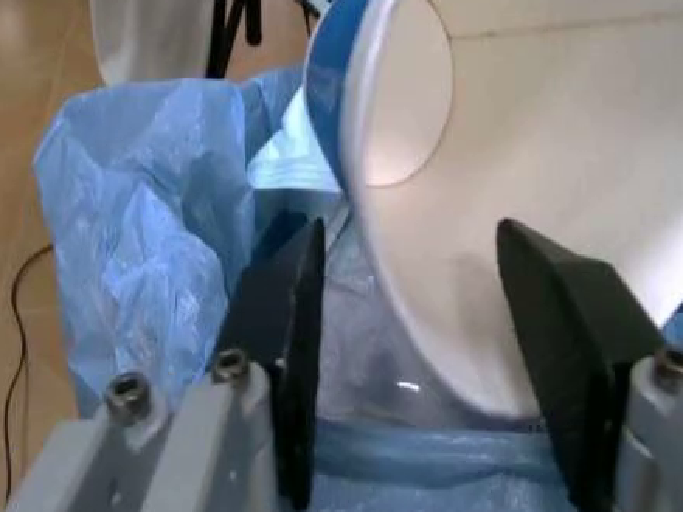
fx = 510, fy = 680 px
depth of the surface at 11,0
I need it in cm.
about 191 centimetres
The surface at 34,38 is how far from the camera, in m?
about 1.80 metres
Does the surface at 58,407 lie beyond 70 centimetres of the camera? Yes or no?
yes
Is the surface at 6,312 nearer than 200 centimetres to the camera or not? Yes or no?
yes
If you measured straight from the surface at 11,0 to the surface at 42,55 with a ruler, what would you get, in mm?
about 335 millimetres
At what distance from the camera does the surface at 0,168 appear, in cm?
about 146 centimetres
